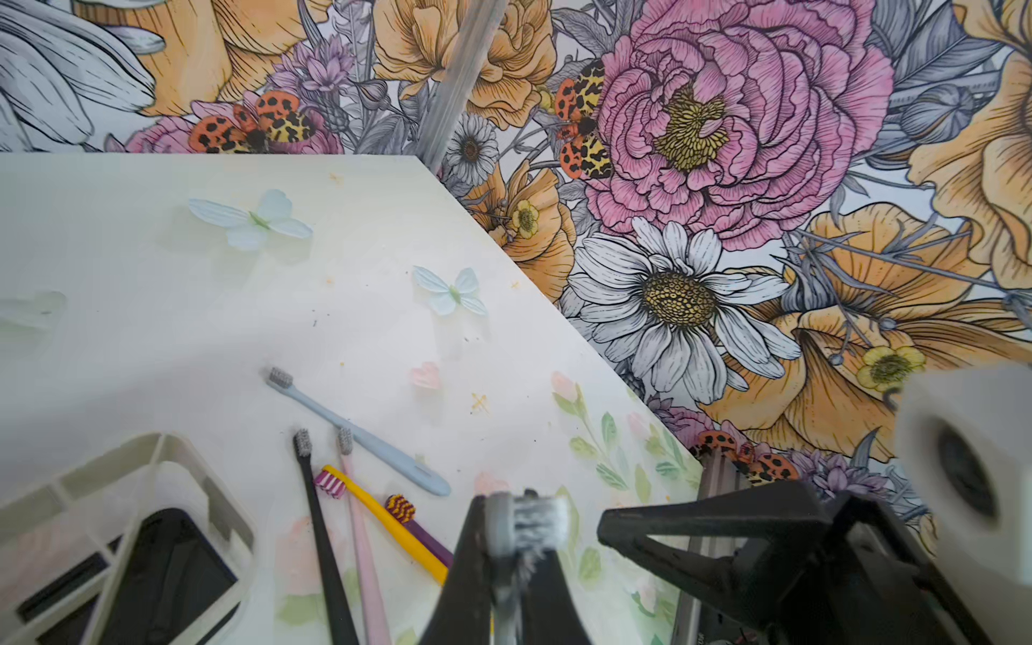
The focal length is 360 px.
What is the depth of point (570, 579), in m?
0.338
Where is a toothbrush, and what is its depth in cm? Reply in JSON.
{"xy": [431, 482], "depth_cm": 32.3}
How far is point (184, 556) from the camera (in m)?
0.213
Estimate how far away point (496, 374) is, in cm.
45.3
